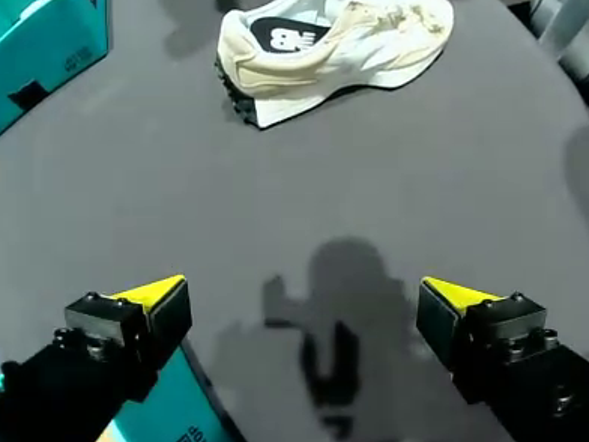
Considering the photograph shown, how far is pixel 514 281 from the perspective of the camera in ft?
0.883

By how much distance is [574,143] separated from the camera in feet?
0.946

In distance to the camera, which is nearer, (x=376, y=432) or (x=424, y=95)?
(x=376, y=432)

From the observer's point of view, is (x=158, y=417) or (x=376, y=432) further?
(x=376, y=432)

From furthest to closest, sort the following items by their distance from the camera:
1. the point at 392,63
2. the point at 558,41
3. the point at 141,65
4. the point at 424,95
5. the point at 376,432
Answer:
the point at 558,41 → the point at 141,65 → the point at 424,95 → the point at 392,63 → the point at 376,432

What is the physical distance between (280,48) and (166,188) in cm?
18.4

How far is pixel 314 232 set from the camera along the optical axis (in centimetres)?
29.8

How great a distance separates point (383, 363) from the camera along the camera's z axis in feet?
0.880

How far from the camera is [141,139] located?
333mm

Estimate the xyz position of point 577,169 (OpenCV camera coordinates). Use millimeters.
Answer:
(359, -48, 282)

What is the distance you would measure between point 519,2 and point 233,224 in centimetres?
100.2

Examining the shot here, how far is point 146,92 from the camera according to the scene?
347 mm

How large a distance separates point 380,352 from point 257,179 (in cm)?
20.5

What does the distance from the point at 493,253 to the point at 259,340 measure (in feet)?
0.802

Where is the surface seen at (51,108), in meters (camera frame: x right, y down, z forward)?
(-0.377, -0.149, 0.359)

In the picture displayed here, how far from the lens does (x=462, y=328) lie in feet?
0.248

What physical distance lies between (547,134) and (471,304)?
366 millimetres

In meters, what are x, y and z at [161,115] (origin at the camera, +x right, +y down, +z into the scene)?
(-0.160, -0.119, 0.338)

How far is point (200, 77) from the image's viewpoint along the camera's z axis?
34.5 centimetres

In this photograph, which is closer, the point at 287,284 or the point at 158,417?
the point at 158,417

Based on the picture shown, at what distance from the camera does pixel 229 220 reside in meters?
0.306

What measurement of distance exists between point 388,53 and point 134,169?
0.994 ft

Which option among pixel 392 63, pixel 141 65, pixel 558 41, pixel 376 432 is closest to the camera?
pixel 376 432
